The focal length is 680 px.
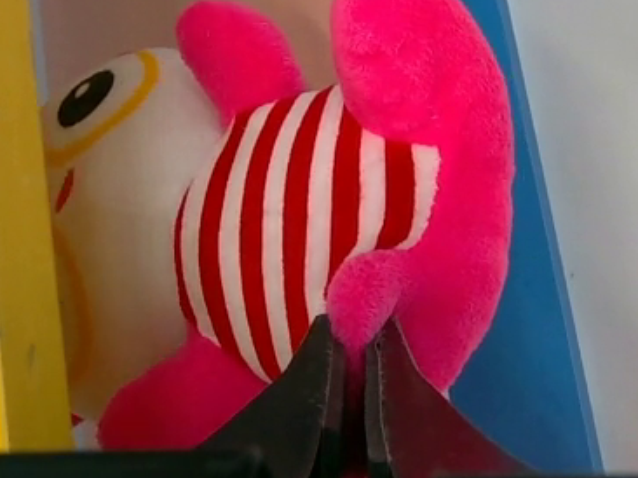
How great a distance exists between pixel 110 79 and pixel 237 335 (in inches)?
3.58

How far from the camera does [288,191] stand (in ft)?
0.533

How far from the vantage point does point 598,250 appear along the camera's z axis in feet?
1.043

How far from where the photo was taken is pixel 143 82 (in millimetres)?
199

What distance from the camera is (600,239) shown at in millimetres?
317

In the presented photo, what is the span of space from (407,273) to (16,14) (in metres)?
0.091

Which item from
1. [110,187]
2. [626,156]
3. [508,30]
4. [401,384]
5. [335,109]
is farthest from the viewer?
[508,30]

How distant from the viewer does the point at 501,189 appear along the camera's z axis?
14.7 centimetres

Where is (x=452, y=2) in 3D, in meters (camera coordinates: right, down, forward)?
(0.029, -0.051, 0.146)

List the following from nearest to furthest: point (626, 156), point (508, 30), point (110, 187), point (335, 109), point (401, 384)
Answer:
1. point (401, 384)
2. point (335, 109)
3. point (110, 187)
4. point (626, 156)
5. point (508, 30)

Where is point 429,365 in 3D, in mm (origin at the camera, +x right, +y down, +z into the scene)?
(23, 27, 143)

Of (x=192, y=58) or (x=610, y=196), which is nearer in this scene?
(x=192, y=58)

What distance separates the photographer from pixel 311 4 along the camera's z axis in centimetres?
25.0

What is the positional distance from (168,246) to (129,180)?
2.1 centimetres

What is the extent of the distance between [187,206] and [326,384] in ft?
0.296

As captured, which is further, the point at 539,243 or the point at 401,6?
the point at 539,243

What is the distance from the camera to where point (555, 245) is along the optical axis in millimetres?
329

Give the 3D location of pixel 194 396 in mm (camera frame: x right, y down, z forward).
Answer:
(-31, 39, 170)

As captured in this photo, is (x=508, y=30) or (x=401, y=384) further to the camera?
(x=508, y=30)

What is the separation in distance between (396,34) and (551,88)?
21.6cm

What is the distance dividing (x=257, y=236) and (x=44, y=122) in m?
0.088

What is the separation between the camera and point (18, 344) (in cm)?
11.9

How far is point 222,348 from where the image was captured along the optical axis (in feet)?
0.568
